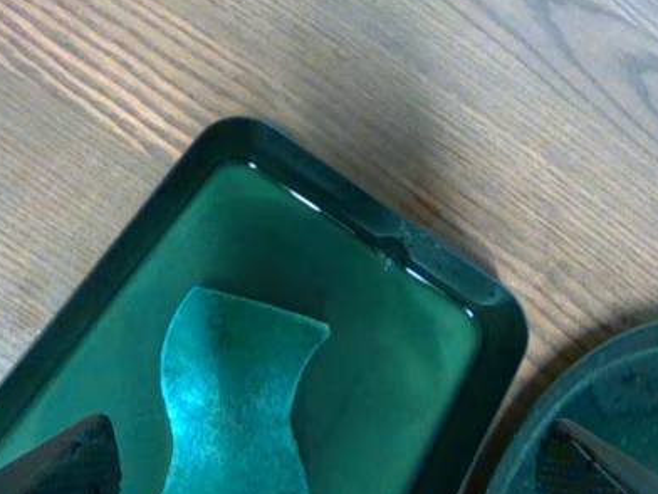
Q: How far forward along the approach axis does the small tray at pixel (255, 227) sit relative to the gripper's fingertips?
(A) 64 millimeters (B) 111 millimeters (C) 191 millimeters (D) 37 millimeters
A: C
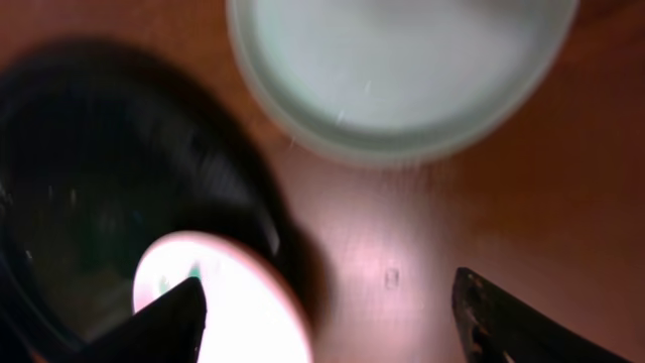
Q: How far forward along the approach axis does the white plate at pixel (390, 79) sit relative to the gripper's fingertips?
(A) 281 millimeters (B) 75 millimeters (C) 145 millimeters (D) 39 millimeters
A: C
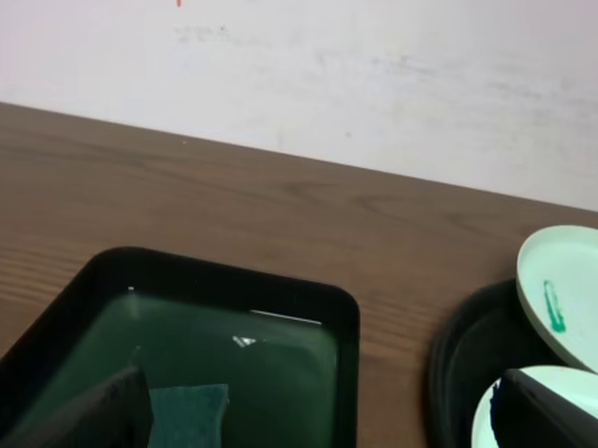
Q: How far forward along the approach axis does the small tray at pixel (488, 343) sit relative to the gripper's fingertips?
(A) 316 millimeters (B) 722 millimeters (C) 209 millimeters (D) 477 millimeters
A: C
